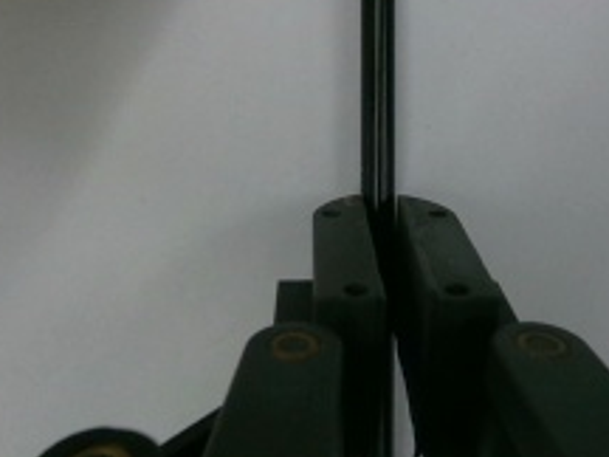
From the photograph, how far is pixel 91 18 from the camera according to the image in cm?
11.0

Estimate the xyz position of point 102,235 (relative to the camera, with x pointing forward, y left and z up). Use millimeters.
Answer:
(114, 37, -1)

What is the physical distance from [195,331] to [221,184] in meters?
0.027

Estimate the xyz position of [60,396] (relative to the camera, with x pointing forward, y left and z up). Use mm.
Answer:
(117, 45, -31)

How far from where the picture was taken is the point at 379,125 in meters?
0.109

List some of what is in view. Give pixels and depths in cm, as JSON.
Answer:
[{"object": "rod", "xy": [376, 23], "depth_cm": 10.7}]

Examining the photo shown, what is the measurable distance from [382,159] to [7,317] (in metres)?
0.075

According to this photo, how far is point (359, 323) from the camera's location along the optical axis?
69mm

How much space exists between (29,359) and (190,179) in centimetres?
4.5

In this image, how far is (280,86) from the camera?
11.0 cm

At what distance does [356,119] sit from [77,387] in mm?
72

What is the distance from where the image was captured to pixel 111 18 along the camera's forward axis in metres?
0.110

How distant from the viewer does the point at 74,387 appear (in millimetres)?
117

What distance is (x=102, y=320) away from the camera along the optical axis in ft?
0.378

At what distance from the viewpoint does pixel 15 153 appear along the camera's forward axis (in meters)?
0.113
